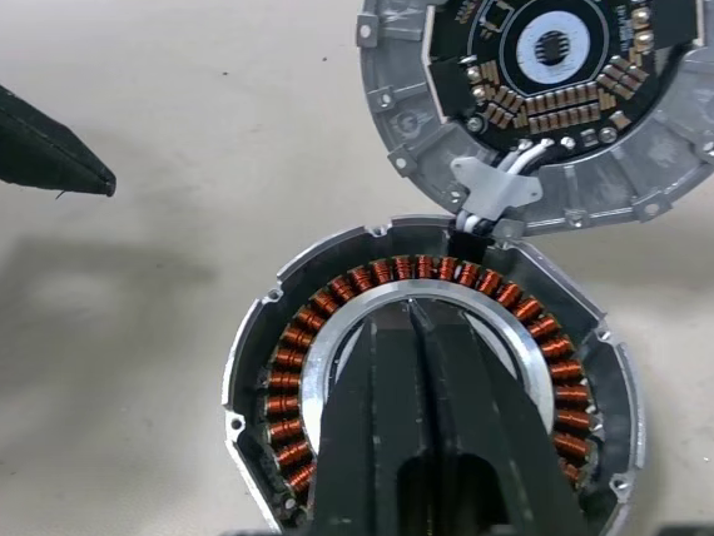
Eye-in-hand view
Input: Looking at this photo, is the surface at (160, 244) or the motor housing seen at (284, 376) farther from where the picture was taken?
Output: The surface at (160, 244)
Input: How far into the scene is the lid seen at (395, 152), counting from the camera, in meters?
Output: Approx. 0.132 meters
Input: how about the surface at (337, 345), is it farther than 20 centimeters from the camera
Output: No
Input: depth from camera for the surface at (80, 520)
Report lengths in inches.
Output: Approx. 5.1 inches
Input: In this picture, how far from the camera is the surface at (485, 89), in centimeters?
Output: Approx. 12.4 centimeters
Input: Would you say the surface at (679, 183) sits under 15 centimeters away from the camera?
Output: Yes
